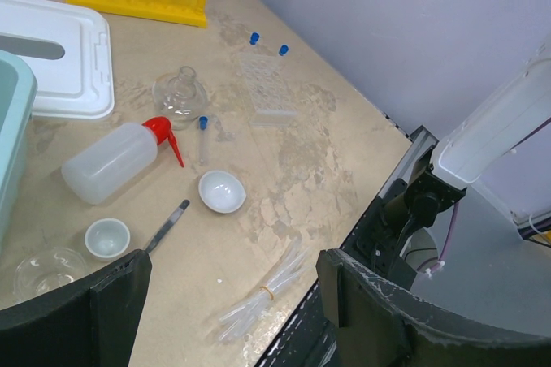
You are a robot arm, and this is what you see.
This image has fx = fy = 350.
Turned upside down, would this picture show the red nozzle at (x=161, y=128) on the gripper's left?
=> no
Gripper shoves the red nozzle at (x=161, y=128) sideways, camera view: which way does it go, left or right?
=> left
